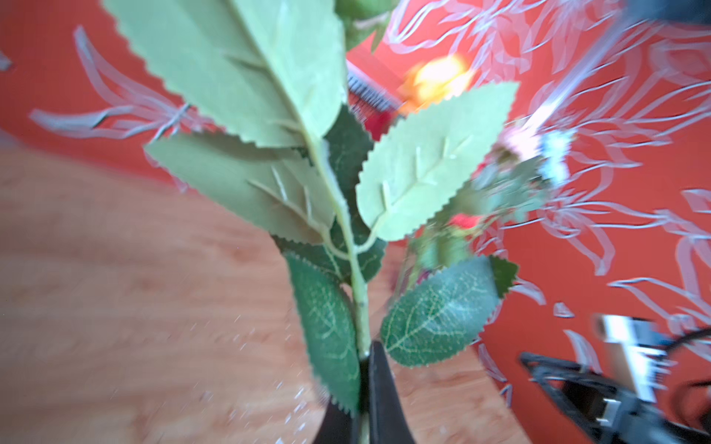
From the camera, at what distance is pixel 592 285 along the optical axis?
0.647m

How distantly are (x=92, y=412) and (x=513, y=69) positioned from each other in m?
1.019

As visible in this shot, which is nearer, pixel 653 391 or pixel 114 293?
pixel 653 391

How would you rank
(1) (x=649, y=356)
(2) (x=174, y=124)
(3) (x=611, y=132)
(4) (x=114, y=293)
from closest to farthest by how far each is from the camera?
(1) (x=649, y=356), (4) (x=114, y=293), (2) (x=174, y=124), (3) (x=611, y=132)

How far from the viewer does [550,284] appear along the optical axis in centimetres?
71.5

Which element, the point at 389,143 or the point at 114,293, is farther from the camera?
the point at 114,293

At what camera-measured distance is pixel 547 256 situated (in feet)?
2.417

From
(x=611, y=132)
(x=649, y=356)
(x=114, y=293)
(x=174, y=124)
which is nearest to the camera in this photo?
(x=649, y=356)

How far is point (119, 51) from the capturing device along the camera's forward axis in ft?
1.377

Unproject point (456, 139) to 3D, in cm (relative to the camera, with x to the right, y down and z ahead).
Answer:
(2.7, -2.0, 7.1)

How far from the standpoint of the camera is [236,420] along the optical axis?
0.328 meters

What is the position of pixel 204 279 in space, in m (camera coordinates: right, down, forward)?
(-0.280, 0.109, 0.443)

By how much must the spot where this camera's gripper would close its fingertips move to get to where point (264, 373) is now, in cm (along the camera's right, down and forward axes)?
(-15.1, 18.2, 29.4)

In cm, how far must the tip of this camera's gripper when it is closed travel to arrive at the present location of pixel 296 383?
38.8

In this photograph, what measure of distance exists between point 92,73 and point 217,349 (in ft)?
1.584

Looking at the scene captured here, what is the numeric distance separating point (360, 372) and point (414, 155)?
0.063 m

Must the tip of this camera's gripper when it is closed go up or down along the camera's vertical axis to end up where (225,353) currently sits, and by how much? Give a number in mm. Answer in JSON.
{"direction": "down", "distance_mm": 148}

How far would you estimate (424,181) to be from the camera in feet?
0.241

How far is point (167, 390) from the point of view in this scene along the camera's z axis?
31.2cm

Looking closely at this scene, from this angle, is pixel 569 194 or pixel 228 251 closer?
pixel 228 251

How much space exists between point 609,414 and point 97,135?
0.868 meters

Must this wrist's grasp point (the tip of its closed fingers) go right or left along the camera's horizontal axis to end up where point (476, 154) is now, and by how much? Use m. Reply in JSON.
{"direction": "right", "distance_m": 0.034}

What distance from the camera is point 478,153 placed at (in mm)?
73

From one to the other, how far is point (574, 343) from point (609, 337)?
459 millimetres

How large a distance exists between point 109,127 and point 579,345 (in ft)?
3.795

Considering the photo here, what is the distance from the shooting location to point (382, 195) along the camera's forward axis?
73mm

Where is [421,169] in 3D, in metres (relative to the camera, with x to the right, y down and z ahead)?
(0.017, -0.012, 0.072)
